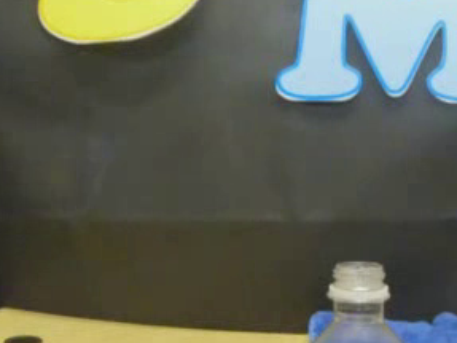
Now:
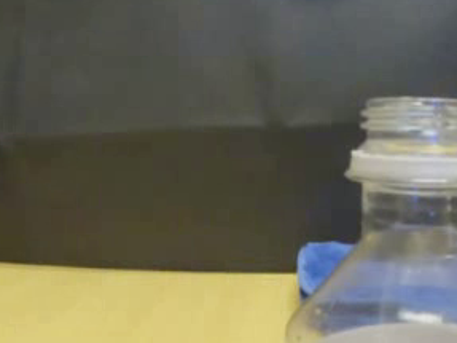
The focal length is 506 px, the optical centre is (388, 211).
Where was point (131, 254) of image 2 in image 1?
[178, 315]
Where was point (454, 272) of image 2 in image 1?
[362, 337]
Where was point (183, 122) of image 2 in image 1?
[223, 214]
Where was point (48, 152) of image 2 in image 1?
[111, 231]
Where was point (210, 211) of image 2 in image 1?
[243, 283]
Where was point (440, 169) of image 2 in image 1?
[356, 296]
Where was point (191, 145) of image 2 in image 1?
[229, 232]
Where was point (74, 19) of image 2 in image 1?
[131, 125]
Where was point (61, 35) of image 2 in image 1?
[120, 137]
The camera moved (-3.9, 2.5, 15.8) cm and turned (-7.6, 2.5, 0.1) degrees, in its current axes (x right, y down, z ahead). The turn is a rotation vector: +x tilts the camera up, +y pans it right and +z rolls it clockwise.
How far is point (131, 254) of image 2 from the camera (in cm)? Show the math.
In image 1: (178, 315)
Lens distortion: too large to triangulate
Depth ≈ 55.5 cm
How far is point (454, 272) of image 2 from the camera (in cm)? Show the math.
In image 1: (362, 337)
Lens distortion: too large to triangulate
Depth ≈ 10.9 cm
